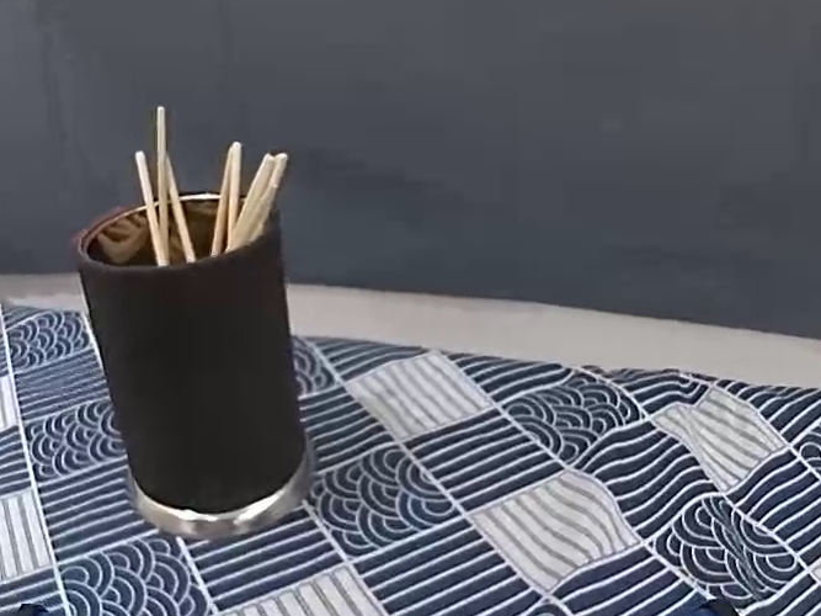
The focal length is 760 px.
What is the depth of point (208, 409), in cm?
38.4
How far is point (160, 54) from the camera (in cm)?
54.6
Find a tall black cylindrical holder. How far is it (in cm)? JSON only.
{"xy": [191, 338], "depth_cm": 35.9}
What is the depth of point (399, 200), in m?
0.57
